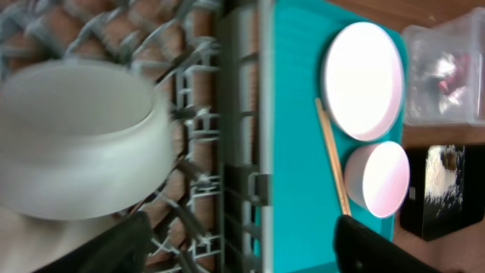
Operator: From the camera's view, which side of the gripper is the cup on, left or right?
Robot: right
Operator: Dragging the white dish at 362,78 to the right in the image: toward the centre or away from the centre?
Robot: away from the centre
